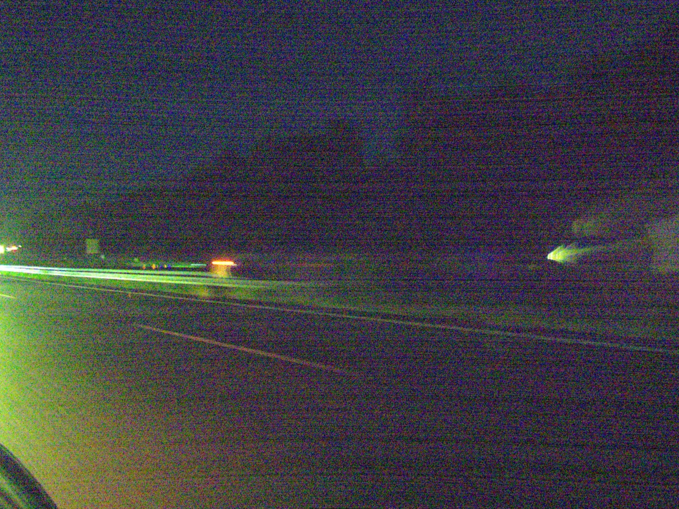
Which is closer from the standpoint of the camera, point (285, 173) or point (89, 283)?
point (89, 283)

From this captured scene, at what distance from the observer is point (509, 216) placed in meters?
31.9

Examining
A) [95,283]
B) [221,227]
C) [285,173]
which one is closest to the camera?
[95,283]

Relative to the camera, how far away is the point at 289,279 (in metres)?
16.8

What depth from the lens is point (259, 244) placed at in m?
54.0

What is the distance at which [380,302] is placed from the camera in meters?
11.7

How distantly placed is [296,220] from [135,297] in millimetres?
32907

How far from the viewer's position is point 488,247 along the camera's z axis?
33987mm

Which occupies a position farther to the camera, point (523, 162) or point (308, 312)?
point (523, 162)

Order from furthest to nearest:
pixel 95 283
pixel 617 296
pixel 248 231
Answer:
pixel 248 231 > pixel 95 283 > pixel 617 296

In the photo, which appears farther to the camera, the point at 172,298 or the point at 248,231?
the point at 248,231

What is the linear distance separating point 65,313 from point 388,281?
31.1ft

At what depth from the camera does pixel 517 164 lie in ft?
109

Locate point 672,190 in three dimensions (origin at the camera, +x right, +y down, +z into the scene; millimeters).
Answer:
(20813, -3889, 26200)

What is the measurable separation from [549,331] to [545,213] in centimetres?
2537

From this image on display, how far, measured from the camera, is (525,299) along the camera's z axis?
9.27m

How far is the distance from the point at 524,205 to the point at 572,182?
11.3ft

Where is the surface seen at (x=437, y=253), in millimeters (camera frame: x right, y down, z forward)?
(8589, -130, 36903)

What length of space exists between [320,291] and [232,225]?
153 ft

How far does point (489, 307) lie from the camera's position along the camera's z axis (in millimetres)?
9703

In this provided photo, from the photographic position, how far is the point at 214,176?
59.9 meters

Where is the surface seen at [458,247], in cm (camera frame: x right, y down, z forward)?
(1021, -58, 3608)

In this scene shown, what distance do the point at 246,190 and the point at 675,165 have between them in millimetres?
48402
